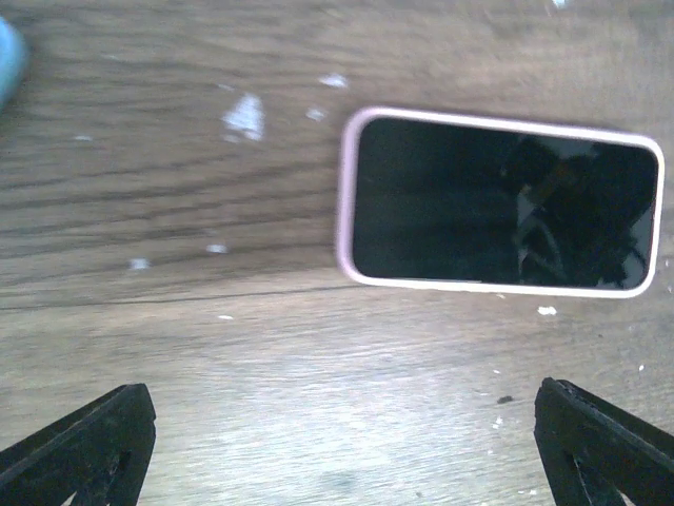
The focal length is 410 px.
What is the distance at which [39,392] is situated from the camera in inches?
6.78

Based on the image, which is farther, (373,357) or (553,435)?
(373,357)

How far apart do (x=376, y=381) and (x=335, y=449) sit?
0.04 metres

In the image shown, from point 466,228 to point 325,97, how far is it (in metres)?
0.09

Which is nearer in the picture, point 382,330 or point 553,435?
point 553,435

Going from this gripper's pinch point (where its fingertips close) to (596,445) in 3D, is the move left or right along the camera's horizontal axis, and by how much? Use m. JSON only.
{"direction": "right", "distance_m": 0.044}

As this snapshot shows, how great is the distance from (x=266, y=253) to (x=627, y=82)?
0.20 metres

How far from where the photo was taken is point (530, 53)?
196 millimetres

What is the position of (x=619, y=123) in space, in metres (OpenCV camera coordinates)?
(0.139, -0.066, 0.203)

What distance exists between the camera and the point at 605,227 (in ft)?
0.63

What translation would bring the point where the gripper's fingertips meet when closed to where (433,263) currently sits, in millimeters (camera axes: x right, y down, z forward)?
(40, -32, 86)

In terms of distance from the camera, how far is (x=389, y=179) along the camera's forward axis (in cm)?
17.7

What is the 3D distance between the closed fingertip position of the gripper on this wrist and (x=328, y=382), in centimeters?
9.6

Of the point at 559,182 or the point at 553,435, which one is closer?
the point at 553,435

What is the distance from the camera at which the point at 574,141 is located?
188 mm

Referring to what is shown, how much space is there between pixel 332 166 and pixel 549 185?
3.91 inches

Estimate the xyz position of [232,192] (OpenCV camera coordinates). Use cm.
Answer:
(-4.8, -2.8, 18.0)

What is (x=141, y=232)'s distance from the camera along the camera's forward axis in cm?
17.6

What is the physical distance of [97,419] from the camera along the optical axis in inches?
2.92

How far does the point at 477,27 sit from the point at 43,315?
232mm

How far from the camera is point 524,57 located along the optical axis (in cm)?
19.5

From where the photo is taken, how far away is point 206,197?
17.9 centimetres

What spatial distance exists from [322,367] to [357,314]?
2.9 cm

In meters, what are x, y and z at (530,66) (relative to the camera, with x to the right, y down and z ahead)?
(0.091, -0.091, 0.196)

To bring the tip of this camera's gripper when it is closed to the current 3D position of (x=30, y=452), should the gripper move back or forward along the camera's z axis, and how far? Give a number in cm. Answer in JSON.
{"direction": "back", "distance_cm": 3.3}
